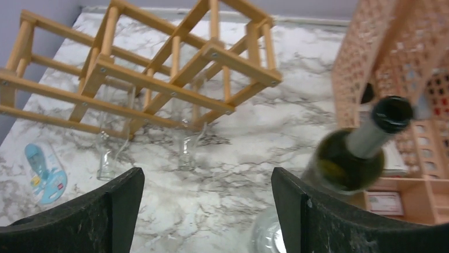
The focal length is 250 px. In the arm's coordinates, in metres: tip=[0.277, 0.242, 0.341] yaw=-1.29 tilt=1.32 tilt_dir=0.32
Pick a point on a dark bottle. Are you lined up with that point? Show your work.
Dark bottle: pixel (344, 168)
Where the gripper would land if it went straight down: (245, 232)
Error right in the image ≈ 0.119 m
Error up in the image ≈ 0.040 m
Image right, in the arm's axes = (cos(yaw), sin(yaw)) = (cos(-1.29), sin(-1.29)) = (0.277, -0.961)
Image up, in the arm's axes = (-sin(yaw), cos(yaw)) = (0.961, 0.277)
Move = error right × image right + error up × image up = 0.119 × (0.277, -0.961) + 0.040 × (0.961, 0.277) = (0.071, -0.103) m
Target = tip + move = (0.277, 0.242) + (0.071, -0.103) = (0.348, 0.139) m
Length of the move = √(0.071² + (-0.103)²) = 0.125 m
Lined up (within 0.02 m)? 0.125 ≥ 0.02, so no
